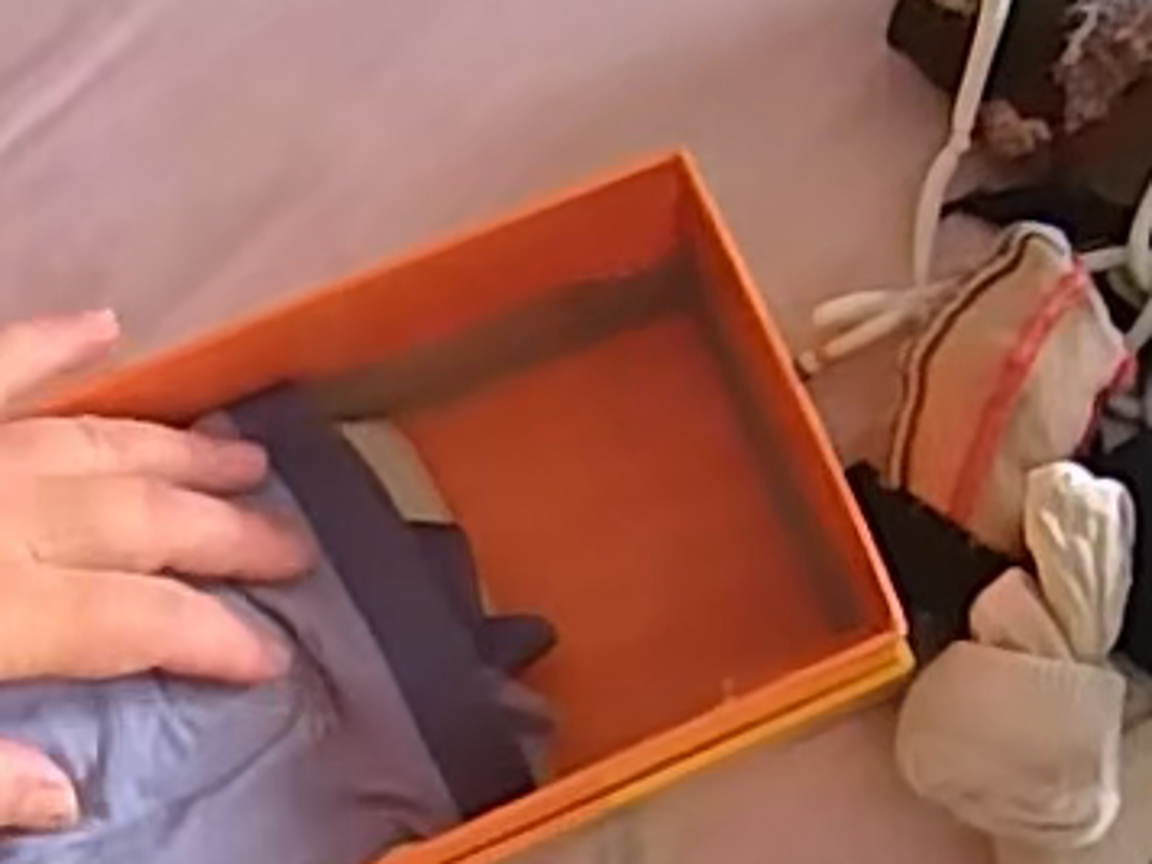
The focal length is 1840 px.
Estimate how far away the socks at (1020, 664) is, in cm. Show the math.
Opposite edges: (1056, 464), (1025, 849)
Real size ≈ 9.9 cm
Size in the image = √((1056 - 1025)² + (849 - 464)²) = 386 px
Distance from the camera = focal length · real size / size in the image = 1840 · 9.9 / 386 = 47.2 cm
